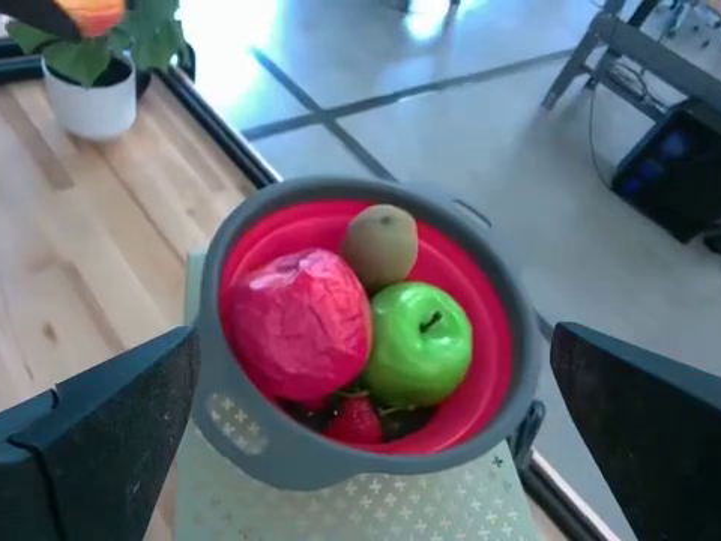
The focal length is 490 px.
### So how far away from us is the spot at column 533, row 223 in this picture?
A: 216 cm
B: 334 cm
A

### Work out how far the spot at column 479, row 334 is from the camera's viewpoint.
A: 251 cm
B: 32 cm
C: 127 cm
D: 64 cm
B

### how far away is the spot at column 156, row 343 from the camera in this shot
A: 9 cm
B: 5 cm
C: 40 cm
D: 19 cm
A

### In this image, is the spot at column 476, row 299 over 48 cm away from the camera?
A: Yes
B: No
B

